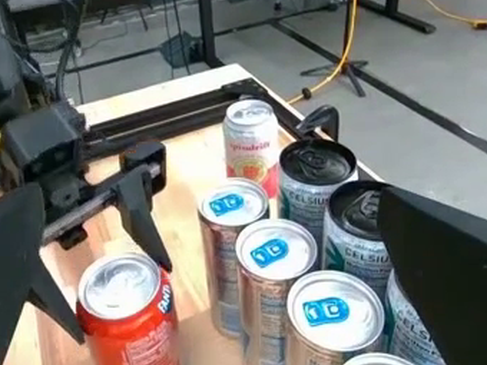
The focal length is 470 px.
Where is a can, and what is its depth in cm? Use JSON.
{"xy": [128, 312], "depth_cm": 28.4}
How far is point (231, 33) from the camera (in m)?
3.312
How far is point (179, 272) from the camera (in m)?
0.515
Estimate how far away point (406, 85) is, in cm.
243.8
